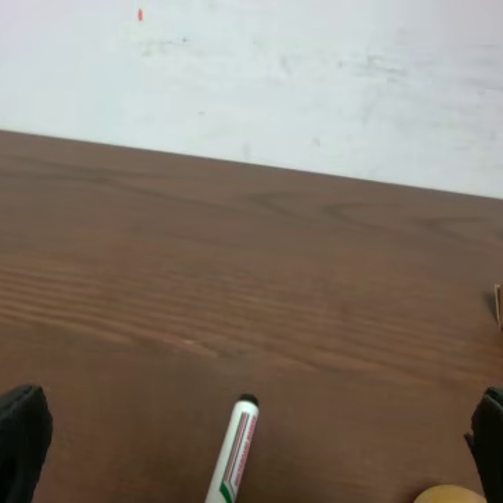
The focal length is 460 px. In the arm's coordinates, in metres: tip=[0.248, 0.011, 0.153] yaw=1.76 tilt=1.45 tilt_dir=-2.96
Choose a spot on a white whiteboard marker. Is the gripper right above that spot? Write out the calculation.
White whiteboard marker: pixel (242, 425)
Spot straight below the gripper: below the picture
Gap right in the picture ~ 0.009 m
Gap up in the picture ~ 0.104 m
Picture right, in the arm's axes = (cos(yaw), sin(yaw)) = (cos(1.76), sin(1.76)) = (-0.188, 0.982)
Picture up, in the arm's axes = (-sin(yaw), cos(yaw)) = (-0.982, -0.188)
Move = gap right * picture right + gap up * picture up = 0.009 * (-0.188, 0.982) + 0.104 * (-0.982, -0.188) = (-0.104, -0.011) m
Goal = tip + move = (0.248, 0.011) + (-0.104, -0.011) = (0.144, 0.000) m
Length of the move = sqrt((-0.104)**2 + (-0.011)**2) = 0.105 m
Lined up (within 0.02 m)? 0.105 >= 0.02, so no
